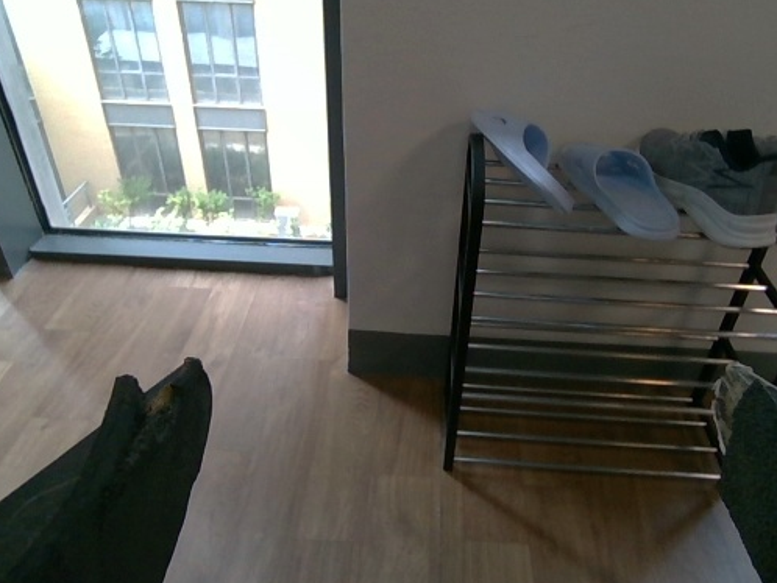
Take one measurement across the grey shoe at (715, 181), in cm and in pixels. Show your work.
Actual size ≈ 13.9 cm
Endpoints: (715, 131), (715, 240)
Size in the image = 240 - 131 = 109 px
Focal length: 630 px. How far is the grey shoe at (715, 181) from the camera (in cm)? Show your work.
Distance = focal length · actual size / size in the image = 630 · 13.9 / 109 = 80.3 cm
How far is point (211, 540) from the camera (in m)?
0.89
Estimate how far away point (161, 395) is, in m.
0.09
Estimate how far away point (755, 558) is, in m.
0.09
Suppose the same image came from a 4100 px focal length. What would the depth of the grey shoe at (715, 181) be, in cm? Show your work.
Distance = focal length · actual size / size in the image = 4100 · 13.9 / 109 = 522.8 cm
